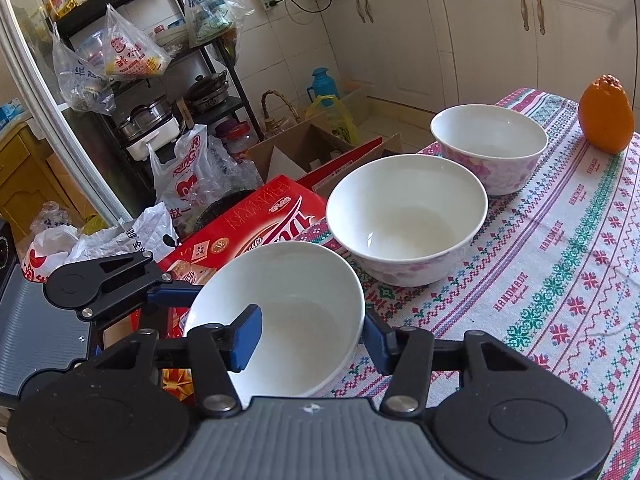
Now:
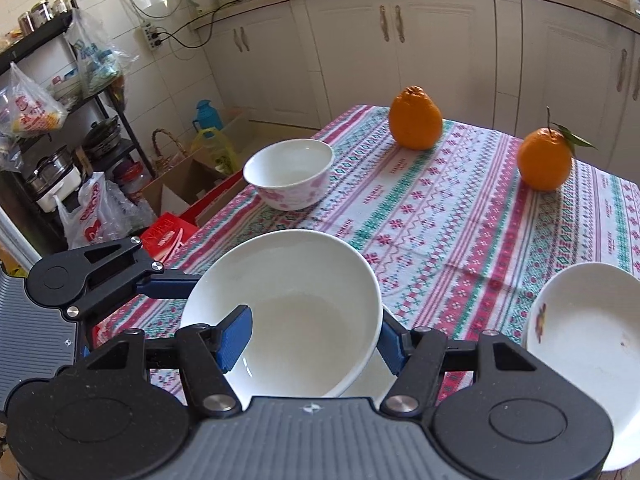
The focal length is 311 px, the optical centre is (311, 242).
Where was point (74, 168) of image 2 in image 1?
[172, 118]
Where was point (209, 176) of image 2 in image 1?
[325, 146]
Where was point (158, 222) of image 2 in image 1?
[271, 185]
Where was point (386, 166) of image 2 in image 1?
[580, 163]
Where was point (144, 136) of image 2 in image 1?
[253, 96]
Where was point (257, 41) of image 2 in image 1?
[382, 12]
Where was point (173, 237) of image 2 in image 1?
[289, 204]
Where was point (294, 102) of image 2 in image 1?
[419, 83]
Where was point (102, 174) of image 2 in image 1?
[204, 127]
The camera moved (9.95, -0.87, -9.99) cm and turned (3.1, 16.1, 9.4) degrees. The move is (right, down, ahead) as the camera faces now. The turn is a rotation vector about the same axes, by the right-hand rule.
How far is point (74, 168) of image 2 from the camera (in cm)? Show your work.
Same point in image 1: (172, 118)
Lens distortion: too large to triangulate
Estimated depth ~ 101.2 cm
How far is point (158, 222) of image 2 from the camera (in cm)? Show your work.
Same point in image 1: (271, 185)
Lens distortion: too large to triangulate
Estimated depth ~ 69.8 cm
